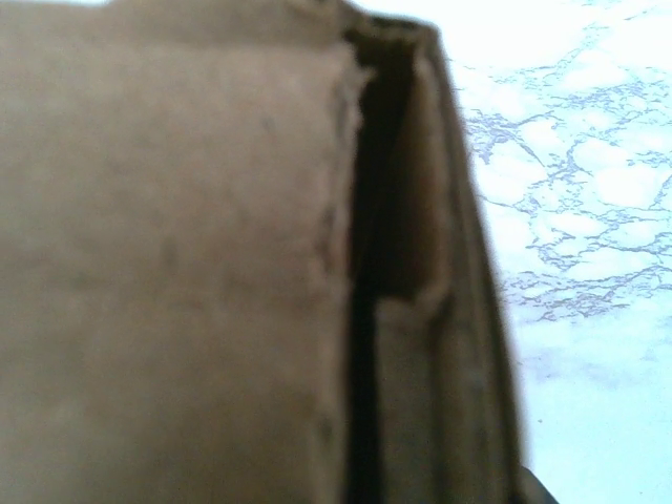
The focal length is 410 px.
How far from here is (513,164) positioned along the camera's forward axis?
0.204m

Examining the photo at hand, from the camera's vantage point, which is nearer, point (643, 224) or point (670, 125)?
point (643, 224)

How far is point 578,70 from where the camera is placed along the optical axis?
0.226m

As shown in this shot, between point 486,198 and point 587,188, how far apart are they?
5.0 centimetres

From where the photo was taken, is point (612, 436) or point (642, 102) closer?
point (612, 436)

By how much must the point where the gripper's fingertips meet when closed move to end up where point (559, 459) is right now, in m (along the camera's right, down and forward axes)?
(0.084, 0.041, 0.062)

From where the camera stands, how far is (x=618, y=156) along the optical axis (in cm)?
20.5

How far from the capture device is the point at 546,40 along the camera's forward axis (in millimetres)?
235

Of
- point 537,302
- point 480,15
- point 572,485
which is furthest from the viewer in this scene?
point 480,15

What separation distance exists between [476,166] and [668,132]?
10.3 centimetres

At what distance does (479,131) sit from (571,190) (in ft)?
0.175

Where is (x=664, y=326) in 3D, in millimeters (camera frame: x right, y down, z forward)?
(139, 30, 174)

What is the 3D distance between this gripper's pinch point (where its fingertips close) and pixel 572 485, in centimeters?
11.7

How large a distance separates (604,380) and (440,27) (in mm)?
204

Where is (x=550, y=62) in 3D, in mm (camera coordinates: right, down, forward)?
(120, -108, 229)

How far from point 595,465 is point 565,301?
64 millimetres

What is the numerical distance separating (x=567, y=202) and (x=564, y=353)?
0.239 ft

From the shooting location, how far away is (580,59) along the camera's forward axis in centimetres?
22.9

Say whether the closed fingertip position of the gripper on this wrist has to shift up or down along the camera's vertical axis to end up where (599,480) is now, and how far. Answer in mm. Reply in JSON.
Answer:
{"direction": "down", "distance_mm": 48}

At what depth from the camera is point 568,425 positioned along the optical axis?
0.160 m

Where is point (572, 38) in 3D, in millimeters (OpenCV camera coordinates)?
(136, -125, 235)

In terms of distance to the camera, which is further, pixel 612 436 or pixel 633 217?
pixel 633 217

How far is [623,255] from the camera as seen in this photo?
0.186 m

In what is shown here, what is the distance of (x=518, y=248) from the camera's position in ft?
0.616

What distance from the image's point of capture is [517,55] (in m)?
0.231

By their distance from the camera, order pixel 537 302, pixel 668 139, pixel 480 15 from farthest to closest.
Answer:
pixel 480 15 → pixel 668 139 → pixel 537 302
